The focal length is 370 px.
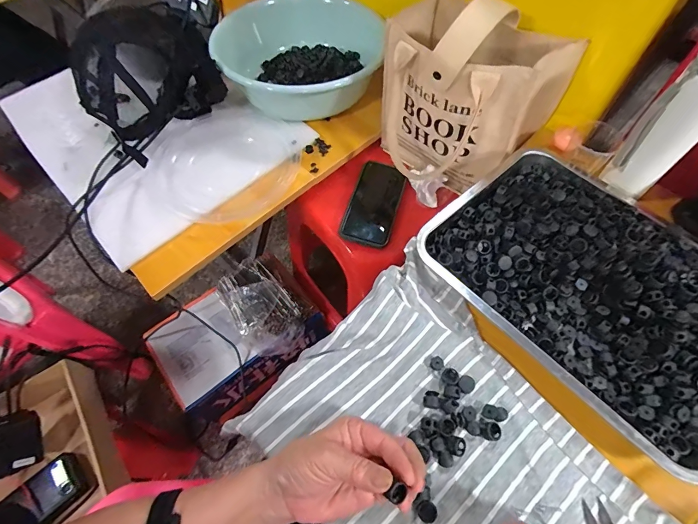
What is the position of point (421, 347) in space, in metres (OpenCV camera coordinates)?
(0.081, 0.095, 0.412)

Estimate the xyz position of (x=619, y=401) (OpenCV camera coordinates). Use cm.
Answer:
(26.6, 13.7, 36.3)

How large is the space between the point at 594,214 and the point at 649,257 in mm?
71

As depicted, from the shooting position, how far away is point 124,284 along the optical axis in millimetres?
1060

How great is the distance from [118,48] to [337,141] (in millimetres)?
369

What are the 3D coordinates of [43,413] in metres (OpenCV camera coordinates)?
(-0.541, 0.269, 0.660)

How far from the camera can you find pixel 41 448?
592 millimetres

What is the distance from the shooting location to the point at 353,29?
2.451ft

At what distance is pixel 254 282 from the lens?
809 millimetres

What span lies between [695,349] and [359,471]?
342 mm

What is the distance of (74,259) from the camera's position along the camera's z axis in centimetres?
113.5

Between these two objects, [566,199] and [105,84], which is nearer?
[566,199]

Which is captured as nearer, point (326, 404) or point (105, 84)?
point (326, 404)

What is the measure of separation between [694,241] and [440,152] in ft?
1.092

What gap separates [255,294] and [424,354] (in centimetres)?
48.5

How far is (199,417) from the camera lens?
0.848m

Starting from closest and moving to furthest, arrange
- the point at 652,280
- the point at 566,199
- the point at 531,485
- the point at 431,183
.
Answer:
the point at 531,485 → the point at 652,280 → the point at 566,199 → the point at 431,183

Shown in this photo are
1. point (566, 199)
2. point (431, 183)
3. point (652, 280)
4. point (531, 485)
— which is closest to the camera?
point (531, 485)

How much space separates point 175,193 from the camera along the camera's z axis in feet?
1.957

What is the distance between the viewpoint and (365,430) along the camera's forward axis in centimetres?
33.5

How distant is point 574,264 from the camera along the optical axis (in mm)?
411

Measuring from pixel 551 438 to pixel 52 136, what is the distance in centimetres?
90.0

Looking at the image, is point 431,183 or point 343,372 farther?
point 431,183
